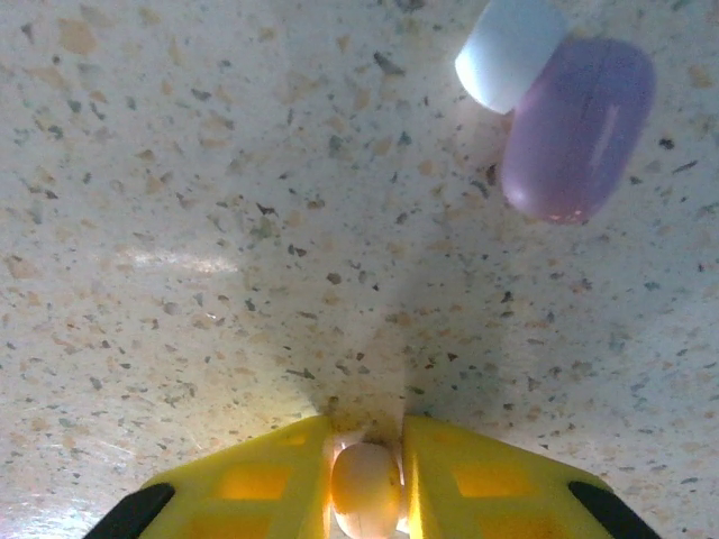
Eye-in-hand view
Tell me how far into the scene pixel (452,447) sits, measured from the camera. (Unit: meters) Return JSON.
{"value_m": 0.074}

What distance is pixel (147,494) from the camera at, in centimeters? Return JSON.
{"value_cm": 6.1}

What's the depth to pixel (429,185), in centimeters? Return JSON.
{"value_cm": 6.5}

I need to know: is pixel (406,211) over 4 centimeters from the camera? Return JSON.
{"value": true}

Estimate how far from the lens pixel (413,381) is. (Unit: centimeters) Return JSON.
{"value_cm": 8.5}

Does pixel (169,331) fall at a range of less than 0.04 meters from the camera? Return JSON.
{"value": false}

